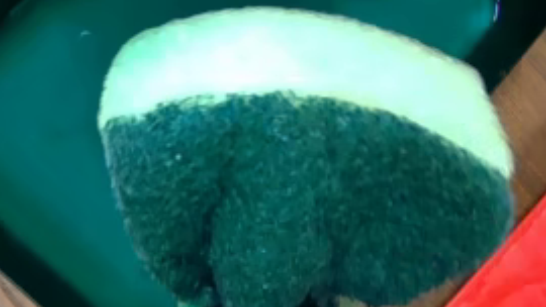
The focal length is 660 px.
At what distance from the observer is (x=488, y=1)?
0.343 metres

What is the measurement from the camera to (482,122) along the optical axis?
0.076 m

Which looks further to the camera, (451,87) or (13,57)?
(13,57)

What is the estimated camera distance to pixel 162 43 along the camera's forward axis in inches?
2.99

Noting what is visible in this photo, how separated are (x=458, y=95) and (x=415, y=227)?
1.7 cm

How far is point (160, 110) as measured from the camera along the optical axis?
0.229ft

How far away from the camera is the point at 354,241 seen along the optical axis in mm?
82

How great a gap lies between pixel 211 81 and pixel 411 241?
32 mm

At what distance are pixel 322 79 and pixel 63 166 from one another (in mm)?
235

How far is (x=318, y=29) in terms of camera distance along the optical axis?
78 mm

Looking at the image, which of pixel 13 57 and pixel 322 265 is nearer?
pixel 322 265

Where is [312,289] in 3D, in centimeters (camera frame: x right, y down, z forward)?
(0.5, 1.7, 8.7)

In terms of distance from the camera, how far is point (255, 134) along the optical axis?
0.234 ft

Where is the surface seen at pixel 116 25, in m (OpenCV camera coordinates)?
(-0.071, -0.058, 0.292)

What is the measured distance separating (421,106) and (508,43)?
0.890ft

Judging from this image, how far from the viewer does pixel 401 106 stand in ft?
0.239

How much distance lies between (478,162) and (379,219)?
0.014m

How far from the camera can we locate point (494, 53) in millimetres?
326

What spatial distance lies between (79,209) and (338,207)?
0.230 m

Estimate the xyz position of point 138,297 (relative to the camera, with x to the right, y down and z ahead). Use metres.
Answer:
(-0.060, 0.064, 0.296)

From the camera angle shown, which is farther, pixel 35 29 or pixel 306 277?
pixel 35 29
